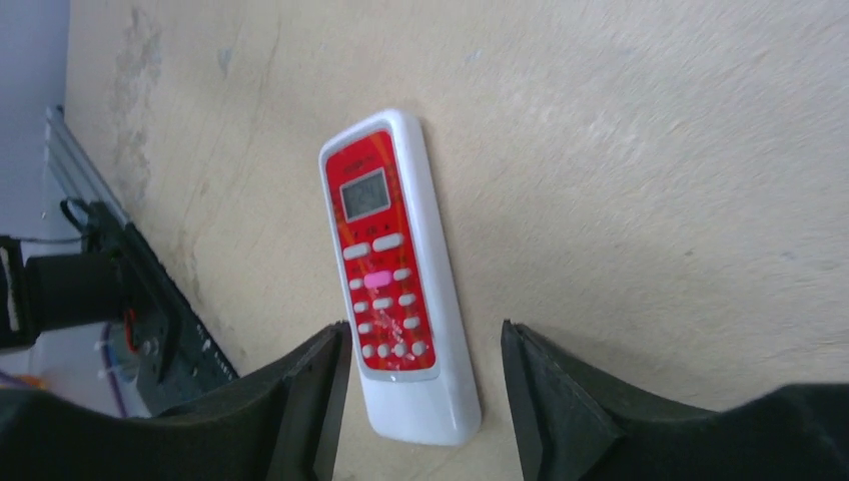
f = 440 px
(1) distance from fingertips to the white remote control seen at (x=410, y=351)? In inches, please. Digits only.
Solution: 1.0
